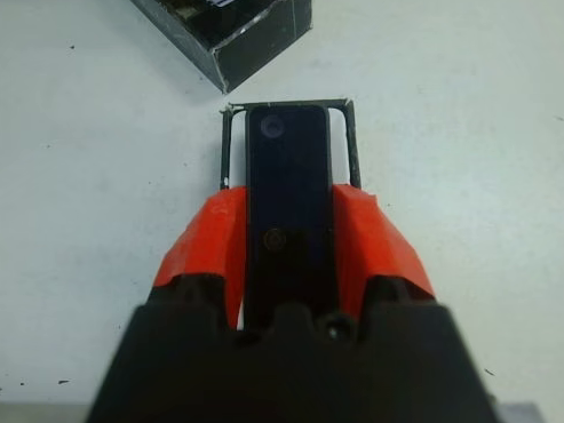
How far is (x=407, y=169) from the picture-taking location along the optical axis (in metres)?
0.135

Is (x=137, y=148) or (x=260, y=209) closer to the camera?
(x=260, y=209)

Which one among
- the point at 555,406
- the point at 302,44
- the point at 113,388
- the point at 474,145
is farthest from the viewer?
the point at 302,44

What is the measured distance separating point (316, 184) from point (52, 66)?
143 millimetres

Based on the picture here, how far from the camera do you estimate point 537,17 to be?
0.154 m

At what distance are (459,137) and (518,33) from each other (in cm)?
6.1

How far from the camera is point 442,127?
140mm

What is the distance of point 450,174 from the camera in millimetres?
133

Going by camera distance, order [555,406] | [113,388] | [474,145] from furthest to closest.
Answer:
[474,145], [555,406], [113,388]

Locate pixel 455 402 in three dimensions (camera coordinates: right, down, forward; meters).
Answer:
(0.024, 0.026, 0.045)

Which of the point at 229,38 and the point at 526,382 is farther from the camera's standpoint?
the point at 229,38

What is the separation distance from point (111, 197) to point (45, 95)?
0.064 m

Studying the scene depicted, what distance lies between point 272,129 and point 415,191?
0.198 feet

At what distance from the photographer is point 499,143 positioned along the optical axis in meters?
0.136

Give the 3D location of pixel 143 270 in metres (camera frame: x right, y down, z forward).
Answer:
(-0.053, 0.022, 0.130)

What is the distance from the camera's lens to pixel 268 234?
0.361 feet

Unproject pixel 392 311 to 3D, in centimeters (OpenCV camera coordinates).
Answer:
(2.0, 1.8, 5.9)

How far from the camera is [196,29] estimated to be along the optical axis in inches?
5.24

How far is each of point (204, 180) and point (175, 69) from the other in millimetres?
58

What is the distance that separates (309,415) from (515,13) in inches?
7.54

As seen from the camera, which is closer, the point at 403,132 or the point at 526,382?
the point at 526,382

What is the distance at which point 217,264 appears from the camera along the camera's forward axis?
0.078m

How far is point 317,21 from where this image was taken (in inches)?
6.35
